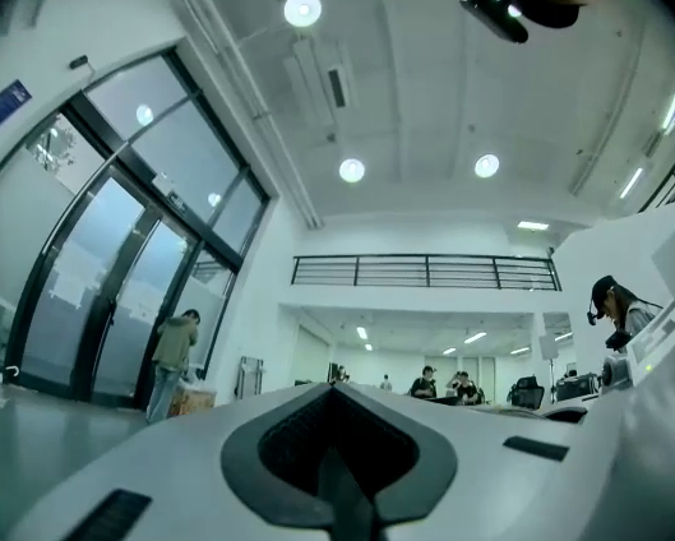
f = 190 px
> is the spot at (505, 221) more distant from the lens than the spot at (206, 181)
Yes or no?
Yes
> What depth does the camera see the spot at (249, 199) at?
12.6 ft.
> Work out whether the spot at (397, 169) or the spot at (189, 223) is the more distant one.
The spot at (397, 169), it's more distant.
> Which is nearer in depth, the spot at (488, 320) or the spot at (391, 212)?
The spot at (488, 320) is nearer the lens.
> How much is the distance from the spot at (206, 181) to the spot at (397, 169)?
Just about 14.2 ft.
